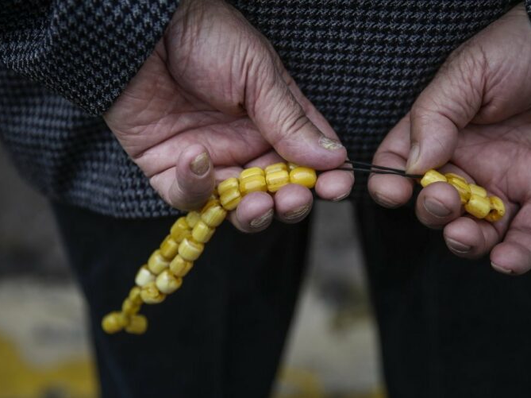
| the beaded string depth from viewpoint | 55 cm |
